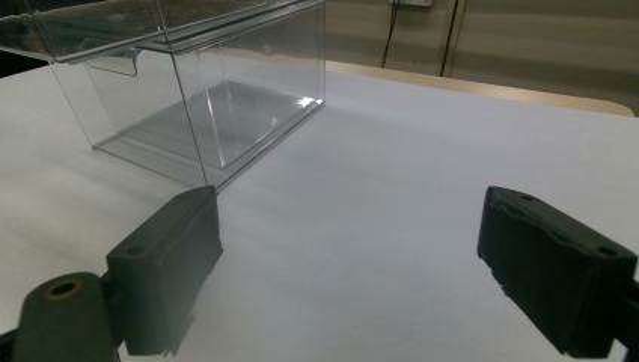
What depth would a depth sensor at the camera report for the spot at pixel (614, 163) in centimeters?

27.1 centimeters.

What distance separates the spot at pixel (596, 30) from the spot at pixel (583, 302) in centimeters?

147.6 centimeters.

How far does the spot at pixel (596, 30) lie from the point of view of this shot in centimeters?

110.9 centimeters.

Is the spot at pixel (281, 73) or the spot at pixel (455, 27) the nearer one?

The spot at pixel (281, 73).

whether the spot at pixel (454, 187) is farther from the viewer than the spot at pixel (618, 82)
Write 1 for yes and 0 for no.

0

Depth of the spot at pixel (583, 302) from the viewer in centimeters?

6.5 centimeters.

